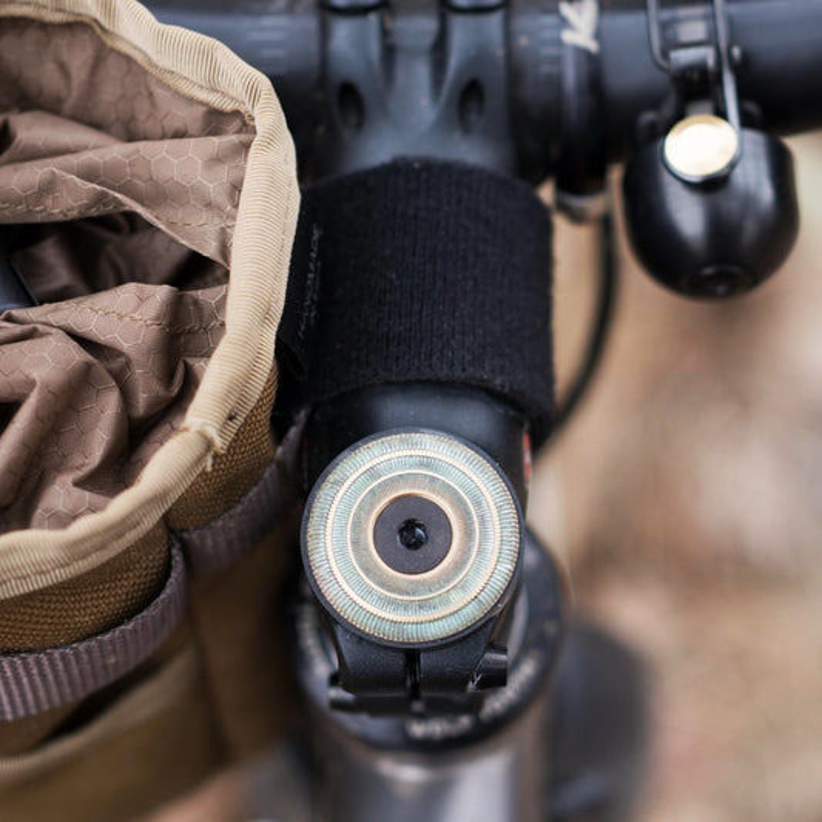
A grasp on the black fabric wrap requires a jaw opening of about 3.9 cm.
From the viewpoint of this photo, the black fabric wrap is 23.8 cm away.
